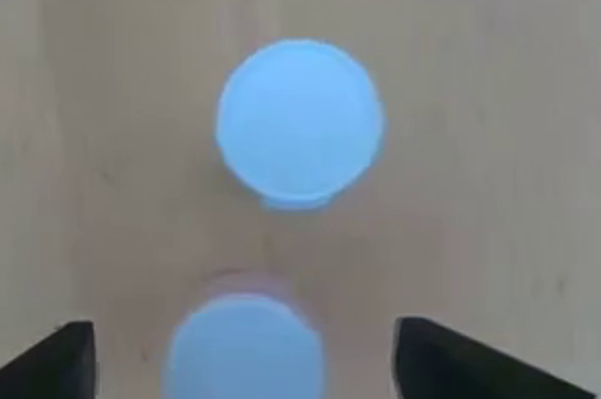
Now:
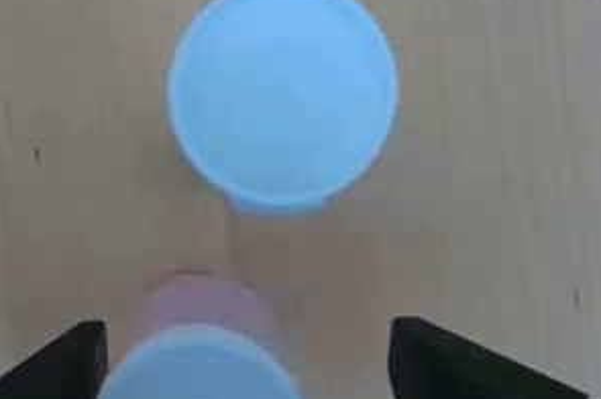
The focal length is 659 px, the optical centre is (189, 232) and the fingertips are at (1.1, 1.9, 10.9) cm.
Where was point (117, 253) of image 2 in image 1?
[175, 258]
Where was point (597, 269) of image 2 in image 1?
[574, 261]
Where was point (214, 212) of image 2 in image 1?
[252, 220]
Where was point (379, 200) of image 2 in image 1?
[385, 205]
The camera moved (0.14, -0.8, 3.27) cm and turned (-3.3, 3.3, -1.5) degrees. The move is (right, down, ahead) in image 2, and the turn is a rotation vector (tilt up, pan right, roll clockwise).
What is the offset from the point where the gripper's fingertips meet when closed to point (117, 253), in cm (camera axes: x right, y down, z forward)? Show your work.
Same point in image 1: (175, 258)
Lens distortion: small
With the camera's turn undone = (175, 258) rotated by (3.3, -3.3, 1.5) degrees = (137, 219)
Parallax in y = 219 - 253 = -34 px
Pixels from centre = 219 - 232 = -13 px
Depth = (focal length * move down - pixels from centre * move ahead) / parallax = (659 * (-0.8) - (-13) * 3.27) / (-34) = (-527.2 - (-42.51)) / (-34) = -484.69 / (-34) = 14.3 cm
Right of the camera = (x - centre x) * depth / focal length = (117 - 189) * 14.3 / 659 = -1.6 cm
Down from the camera = (y - centre y) * depth / focal length = (253 - 232) * 14.3 / 659 = 0.5 cm
Offset = (right, down, depth) - fingertips = (-1.6, 0.5, 14.3) - (1.1, 1.9, 10.9) = (-2.7, -1.4, 3.4) cm
Would closing now pinch that exact spot? no
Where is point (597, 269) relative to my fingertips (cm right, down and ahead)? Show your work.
Same point in image 1: (574, 261)
Lens distortion: small
With the camera's turn undone = (574, 261) rotated by (3.3, -3.3, 1.5) degrees = (524, 232)
Parallax in x = 524 - 597 = -73 px
Pixels from centre = 524 - 189 = 335 px
Depth = (focal length * move right - pixels from centre * move ahead) / parallax = (659 * 0.14 - 335 * 3.27) / (-73) = (92.26 - 1095.45) / (-73) = -1003.19 / (-73) = 13.7 cm
Right of the camera ≈ 8.6 cm
Down from the camera ≈ 0.8 cm
Offset = (right, down, depth) - fingertips = (8.6, 0.8, 13.7) - (1.1, 1.9, 10.9) = (7.5, -1.1, 2.8) cm
Would closing now pinch that exact spot? no
